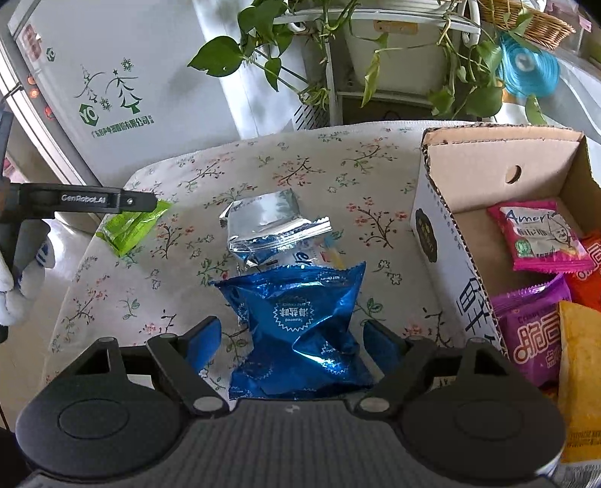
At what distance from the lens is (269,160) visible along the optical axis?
0.32 meters

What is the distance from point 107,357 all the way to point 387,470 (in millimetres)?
82

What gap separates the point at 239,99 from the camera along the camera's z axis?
336 mm

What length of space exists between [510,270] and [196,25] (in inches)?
15.24

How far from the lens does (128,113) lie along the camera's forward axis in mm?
370

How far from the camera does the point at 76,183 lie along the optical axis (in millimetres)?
576

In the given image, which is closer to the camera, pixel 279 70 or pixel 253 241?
pixel 253 241

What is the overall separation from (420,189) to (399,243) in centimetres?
5.2

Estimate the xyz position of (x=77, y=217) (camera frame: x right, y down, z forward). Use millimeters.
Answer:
(-713, -95, 693)

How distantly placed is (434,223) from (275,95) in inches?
14.23

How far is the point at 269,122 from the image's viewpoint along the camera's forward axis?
41.4cm

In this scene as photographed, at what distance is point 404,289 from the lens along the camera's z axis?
189mm

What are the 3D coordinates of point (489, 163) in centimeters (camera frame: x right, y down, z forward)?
(13.9, -6.0, 16.7)

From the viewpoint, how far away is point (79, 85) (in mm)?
330

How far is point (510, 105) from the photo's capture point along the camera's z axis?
282 millimetres

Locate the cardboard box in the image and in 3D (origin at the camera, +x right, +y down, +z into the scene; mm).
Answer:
(444,240), at (85, -3, 152)

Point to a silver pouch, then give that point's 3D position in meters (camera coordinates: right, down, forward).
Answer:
(266,225), at (-0.022, -0.012, 0.186)

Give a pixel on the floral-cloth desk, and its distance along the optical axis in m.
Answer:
(338, 168), 0.288 m

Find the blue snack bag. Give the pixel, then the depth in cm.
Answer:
(297, 328), 12.2 cm

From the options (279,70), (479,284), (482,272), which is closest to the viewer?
(479,284)

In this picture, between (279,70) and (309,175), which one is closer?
(309,175)
